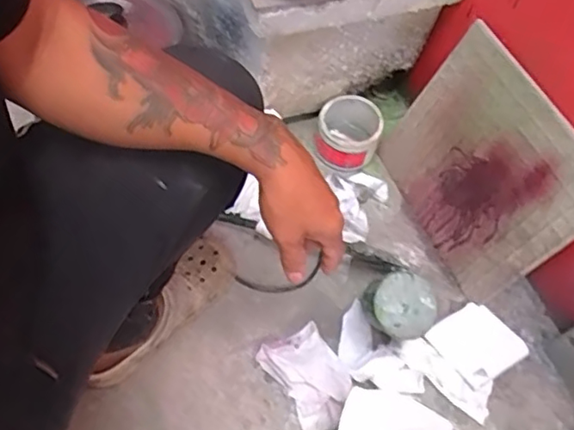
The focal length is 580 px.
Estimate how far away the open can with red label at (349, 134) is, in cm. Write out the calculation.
Edges: (348, 94), (348, 173)
Physical size ≈ 13.2 cm
Size in the image = 173 − 94 = 79 px
Distance from the camera = focal length × physical size / size in the image = 580 × 13.2 / 79 = 96.9 cm
